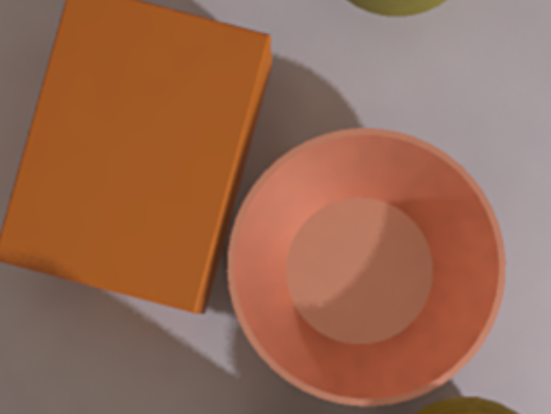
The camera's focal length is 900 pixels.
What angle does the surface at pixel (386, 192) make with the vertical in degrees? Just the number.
33
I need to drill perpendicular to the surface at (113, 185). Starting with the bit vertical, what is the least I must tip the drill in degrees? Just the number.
0
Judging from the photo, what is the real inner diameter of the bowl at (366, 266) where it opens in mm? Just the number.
89
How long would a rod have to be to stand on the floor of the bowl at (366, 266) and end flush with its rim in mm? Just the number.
29
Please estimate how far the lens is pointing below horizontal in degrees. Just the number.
83
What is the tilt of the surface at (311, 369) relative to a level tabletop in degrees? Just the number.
59
